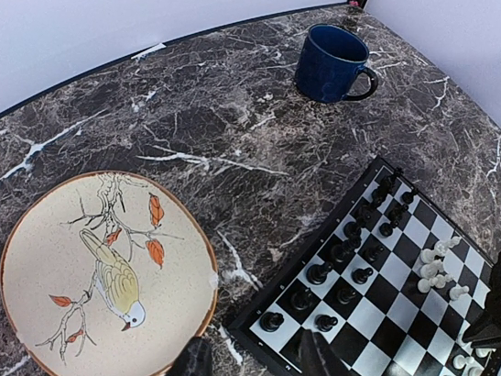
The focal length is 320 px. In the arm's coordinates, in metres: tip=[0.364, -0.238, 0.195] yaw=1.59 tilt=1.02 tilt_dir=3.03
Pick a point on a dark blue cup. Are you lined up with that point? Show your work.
Dark blue cup: at (331, 62)
Spot straight below the gripper: (214, 359)
Offset right in the image ≈ 0.123 m
Offset up in the image ≈ 0.325 m
Image right, in the arm's axes = (cos(yaw), sin(yaw)) = (cos(1.59), sin(1.59)) = (-0.019, 1.000)
Image up, in the arm's axes = (-sin(yaw), cos(yaw)) = (-1.000, -0.019)
Move = offset right × image right + offset up × image up = 0.123 × (-0.019, 1.000) + 0.325 × (-1.000, -0.019) = (-0.327, 0.117) m
Target = tip + move = (0.364, -0.238) + (-0.327, 0.117) = (0.037, -0.121) m
Distance to move = √((-0.327)² + 0.117²) = 0.347 m
Lined up (within 0.02 m)? 0.347 ≥ 0.02, so no
